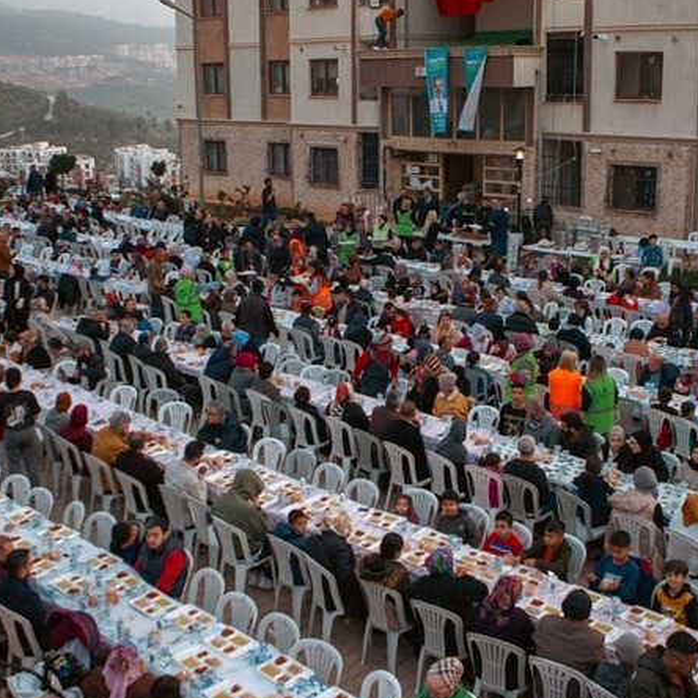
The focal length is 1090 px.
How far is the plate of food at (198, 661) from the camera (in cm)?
811.7
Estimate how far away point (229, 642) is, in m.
8.35
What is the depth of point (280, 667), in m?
8.00
